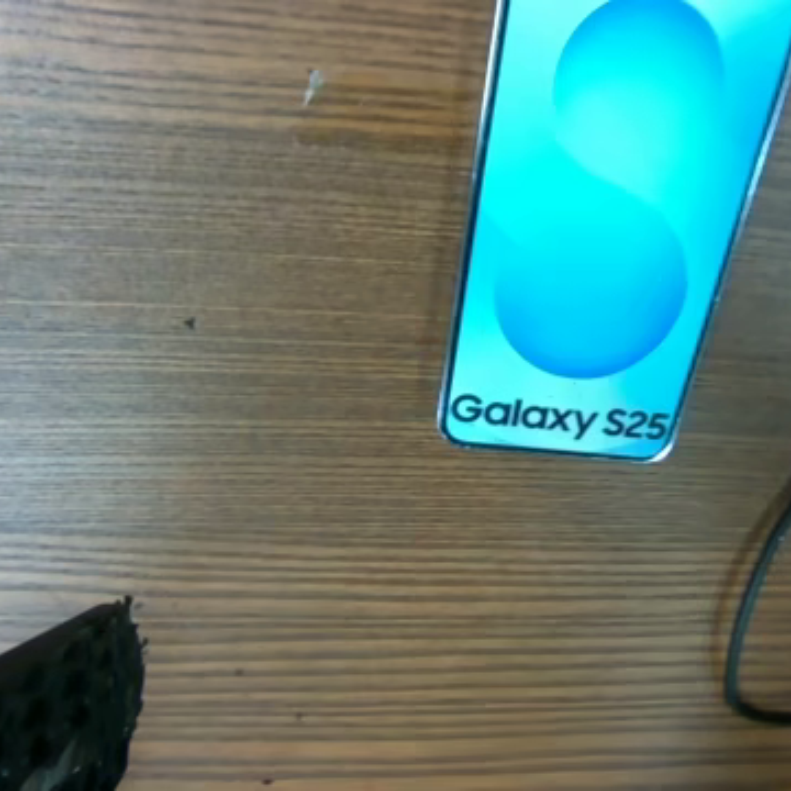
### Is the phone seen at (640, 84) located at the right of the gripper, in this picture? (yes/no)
Yes

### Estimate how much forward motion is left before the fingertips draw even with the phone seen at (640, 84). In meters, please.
0.110 meters in the pointing direction.

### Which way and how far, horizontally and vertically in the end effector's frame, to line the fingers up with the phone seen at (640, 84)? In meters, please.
The gripper should go 0.036 meters right and 0.065 meters up.

